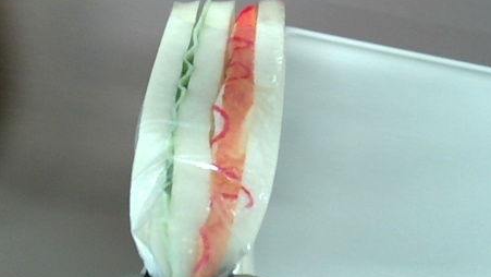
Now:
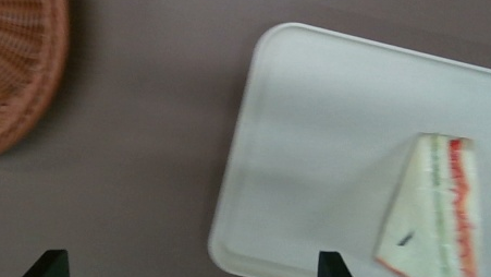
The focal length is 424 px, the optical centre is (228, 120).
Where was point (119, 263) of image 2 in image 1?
out of view
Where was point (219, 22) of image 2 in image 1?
hidden
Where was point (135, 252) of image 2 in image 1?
out of view
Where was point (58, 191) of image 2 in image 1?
out of view
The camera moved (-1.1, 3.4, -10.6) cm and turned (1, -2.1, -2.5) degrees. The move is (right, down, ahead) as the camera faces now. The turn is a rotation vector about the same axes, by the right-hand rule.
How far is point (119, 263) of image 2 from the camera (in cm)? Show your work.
Same point in image 1: out of view, so can't triangulate
Depth ~ 46.3 cm
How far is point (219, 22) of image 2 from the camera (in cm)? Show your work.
Same point in image 1: hidden, so can't triangulate
Depth ~ 38.8 cm
